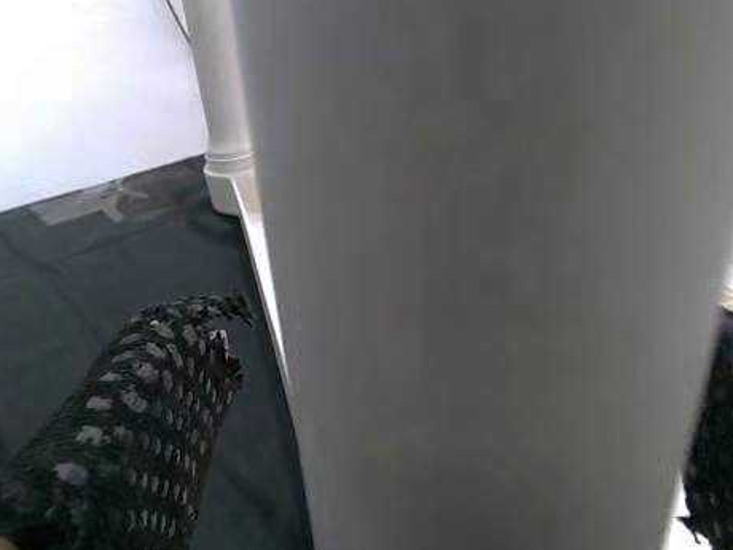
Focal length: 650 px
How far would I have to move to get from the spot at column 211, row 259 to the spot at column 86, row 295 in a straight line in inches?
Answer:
3.6 inches
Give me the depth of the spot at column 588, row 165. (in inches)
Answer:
2.0 inches
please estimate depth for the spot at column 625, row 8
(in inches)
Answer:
1.8 inches
